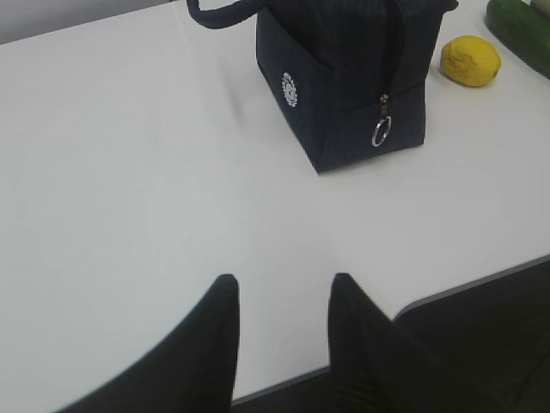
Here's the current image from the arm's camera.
Prompt: I'd like the distance from the camera to the point at x=154, y=32. Give it in centimetres.
Response: Roughly 63.8 centimeters

Prompt: The point at x=215, y=141 and the point at x=2, y=99: distance in centimetres?
Response: Roughly 30.6 centimeters

Prompt: What distance is the point at x=325, y=377 from the camera at in centimetres?
Response: Roughly 33.2 centimeters

Prompt: From the point at x=154, y=32, how far is the point at x=325, y=377 in centimetres?
Response: Roughly 53.8 centimeters

